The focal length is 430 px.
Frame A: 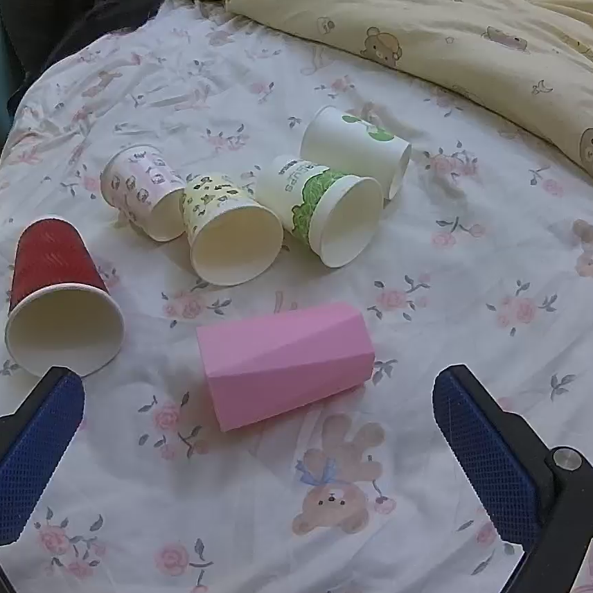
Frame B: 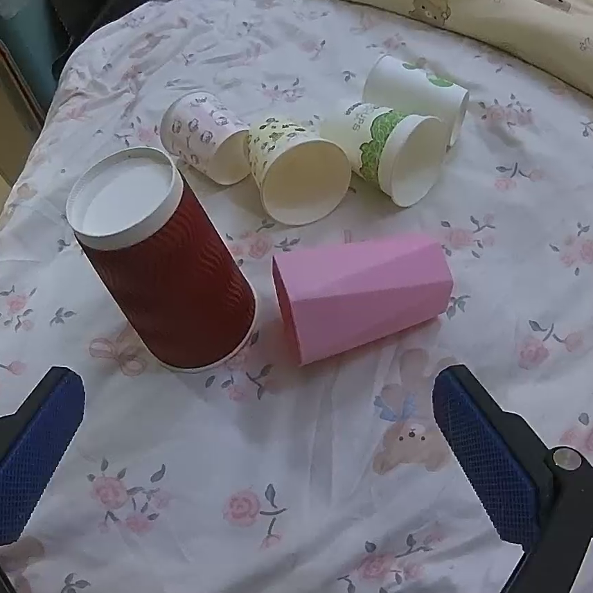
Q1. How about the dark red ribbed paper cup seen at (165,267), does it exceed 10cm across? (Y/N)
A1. N

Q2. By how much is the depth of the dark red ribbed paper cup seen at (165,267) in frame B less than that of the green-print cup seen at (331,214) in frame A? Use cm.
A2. 8.3cm

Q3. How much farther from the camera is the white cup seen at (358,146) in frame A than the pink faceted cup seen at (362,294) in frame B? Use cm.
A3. 11.4cm

